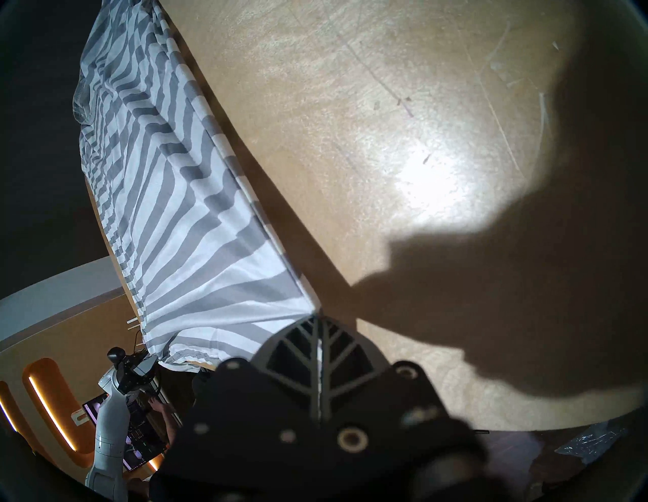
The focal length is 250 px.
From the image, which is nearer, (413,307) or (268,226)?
(413,307)

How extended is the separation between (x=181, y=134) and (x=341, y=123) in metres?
0.12

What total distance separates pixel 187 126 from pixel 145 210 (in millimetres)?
140

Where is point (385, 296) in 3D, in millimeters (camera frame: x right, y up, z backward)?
(30, -22, -111)

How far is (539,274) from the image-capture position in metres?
0.07

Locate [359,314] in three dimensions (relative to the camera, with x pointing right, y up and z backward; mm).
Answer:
(20, -33, -125)

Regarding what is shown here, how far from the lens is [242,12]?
0.10m

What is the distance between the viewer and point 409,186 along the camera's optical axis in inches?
3.46

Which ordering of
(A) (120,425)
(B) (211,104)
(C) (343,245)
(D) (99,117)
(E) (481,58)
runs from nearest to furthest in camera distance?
(E) (481,58)
(C) (343,245)
(B) (211,104)
(D) (99,117)
(A) (120,425)

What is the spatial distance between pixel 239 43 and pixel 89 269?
1685 mm

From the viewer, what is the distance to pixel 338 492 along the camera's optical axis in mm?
37

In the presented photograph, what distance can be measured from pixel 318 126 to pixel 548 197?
87 millimetres

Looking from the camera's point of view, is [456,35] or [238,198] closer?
[456,35]

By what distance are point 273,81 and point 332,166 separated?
0.05 meters

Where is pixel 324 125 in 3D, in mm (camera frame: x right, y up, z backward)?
(2, 52, -101)

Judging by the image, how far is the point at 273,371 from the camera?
0.242 ft

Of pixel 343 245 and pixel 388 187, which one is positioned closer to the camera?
pixel 388 187

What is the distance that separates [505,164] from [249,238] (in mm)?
120

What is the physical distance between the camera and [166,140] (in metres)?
0.16

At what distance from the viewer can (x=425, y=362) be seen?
0.11m

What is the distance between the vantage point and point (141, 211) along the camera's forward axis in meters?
0.25

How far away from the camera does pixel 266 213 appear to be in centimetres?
14.3

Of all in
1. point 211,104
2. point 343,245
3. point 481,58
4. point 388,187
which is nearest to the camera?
point 481,58
